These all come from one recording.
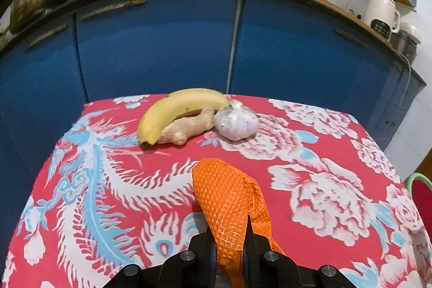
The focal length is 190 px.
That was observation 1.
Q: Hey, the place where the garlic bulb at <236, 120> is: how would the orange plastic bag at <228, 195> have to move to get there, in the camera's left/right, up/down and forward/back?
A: 1 cm right, then 7 cm up, then 11 cm forward
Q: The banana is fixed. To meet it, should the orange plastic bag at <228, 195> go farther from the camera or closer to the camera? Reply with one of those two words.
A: Farther
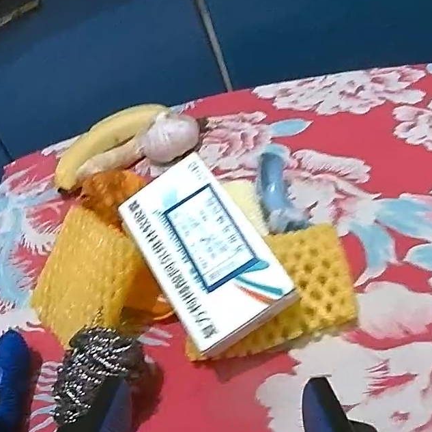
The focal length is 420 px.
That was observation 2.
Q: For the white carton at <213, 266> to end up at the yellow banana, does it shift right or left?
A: Left
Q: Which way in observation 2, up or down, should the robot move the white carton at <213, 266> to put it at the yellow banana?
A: Up
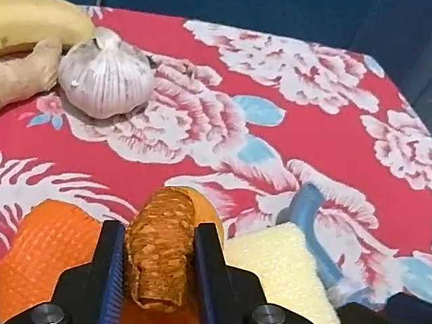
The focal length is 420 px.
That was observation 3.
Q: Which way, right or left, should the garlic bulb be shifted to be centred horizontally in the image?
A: Right
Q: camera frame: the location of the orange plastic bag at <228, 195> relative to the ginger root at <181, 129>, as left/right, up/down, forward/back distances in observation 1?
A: 6 cm right, then 6 cm down, then 10 cm back
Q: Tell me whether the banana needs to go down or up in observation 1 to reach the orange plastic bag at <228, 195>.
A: Down
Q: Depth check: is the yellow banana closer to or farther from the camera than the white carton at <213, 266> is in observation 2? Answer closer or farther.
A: Farther
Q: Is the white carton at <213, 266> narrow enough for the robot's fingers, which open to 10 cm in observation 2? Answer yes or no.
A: Yes
